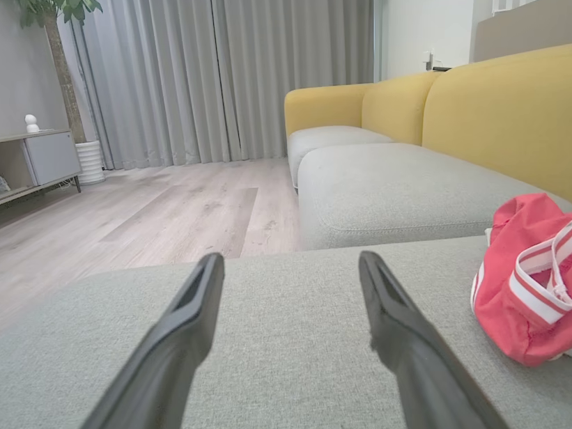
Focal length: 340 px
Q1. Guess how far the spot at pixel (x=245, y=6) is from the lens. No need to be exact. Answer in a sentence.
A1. The range from the camera to the spot at pixel (x=245, y=6) is 340 centimetres.

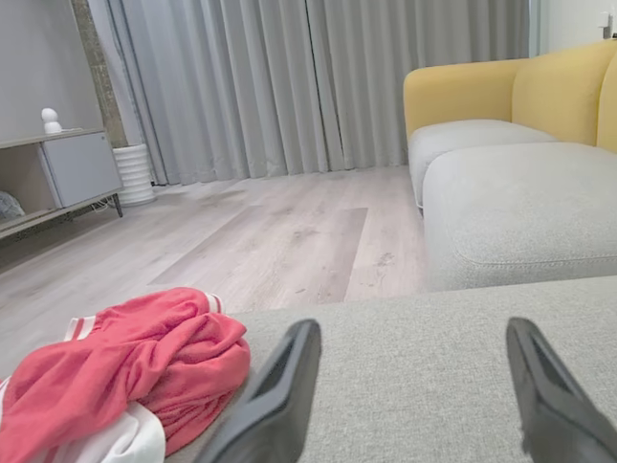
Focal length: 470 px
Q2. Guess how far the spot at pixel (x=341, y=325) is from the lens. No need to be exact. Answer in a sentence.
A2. The range from the camera to the spot at pixel (x=341, y=325) is 40 centimetres.

